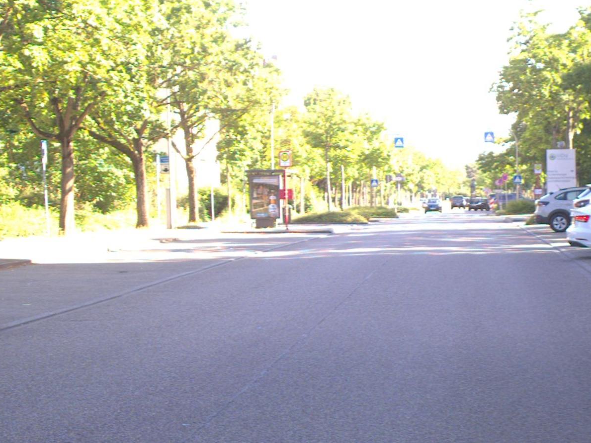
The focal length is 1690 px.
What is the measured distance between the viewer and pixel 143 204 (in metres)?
77.8

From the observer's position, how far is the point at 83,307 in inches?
912

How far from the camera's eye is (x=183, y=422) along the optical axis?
11315 millimetres

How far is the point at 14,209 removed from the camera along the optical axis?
57061mm

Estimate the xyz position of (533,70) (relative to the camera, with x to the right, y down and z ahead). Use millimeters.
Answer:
(10550, -6649, 74767)

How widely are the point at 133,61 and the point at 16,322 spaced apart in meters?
24.6

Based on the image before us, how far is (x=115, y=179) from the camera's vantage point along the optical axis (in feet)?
253

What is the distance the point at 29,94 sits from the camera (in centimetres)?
4498

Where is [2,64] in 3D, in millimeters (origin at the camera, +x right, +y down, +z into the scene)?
(-6902, -3668, 40010)

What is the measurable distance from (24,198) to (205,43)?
42.3 feet

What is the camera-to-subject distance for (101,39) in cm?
4391

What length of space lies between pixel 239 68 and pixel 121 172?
21479 mm

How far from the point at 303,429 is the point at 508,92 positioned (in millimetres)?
68285

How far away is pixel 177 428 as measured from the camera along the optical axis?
36.3ft

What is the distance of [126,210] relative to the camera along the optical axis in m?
75.3

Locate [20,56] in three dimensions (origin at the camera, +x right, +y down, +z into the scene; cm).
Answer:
(-739, -441, 4552)
